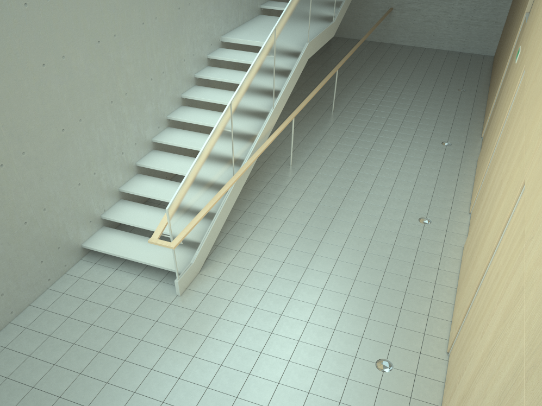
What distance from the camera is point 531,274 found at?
2.57m

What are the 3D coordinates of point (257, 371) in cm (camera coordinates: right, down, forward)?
(-14, 170, 452)

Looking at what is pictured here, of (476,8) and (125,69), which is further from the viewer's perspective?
(476,8)

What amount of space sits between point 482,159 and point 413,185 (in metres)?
1.12

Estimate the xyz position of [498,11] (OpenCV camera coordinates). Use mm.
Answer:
(6009, -4822, 14184)

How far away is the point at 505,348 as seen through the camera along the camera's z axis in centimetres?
255

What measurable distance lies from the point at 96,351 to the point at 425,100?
940cm

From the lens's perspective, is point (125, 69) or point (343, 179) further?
point (343, 179)

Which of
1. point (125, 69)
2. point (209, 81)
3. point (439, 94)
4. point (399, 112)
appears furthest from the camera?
point (439, 94)

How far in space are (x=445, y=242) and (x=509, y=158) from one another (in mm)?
1910

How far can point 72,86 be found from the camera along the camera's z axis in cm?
575

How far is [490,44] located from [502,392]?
556 inches

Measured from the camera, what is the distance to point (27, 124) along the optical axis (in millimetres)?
5173

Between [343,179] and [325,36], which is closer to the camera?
[343,179]

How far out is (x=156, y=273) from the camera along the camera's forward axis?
19.4 ft

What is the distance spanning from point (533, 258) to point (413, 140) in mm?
7197

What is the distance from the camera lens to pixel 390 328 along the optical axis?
513 cm

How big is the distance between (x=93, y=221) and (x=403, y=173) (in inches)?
202

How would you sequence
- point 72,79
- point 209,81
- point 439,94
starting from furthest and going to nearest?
1. point 439,94
2. point 209,81
3. point 72,79

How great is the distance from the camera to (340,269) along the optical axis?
606 centimetres

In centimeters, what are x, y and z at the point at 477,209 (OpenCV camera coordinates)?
(287, 10, 669)

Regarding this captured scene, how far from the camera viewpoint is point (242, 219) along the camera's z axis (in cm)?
706

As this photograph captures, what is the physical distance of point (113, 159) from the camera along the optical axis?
658cm
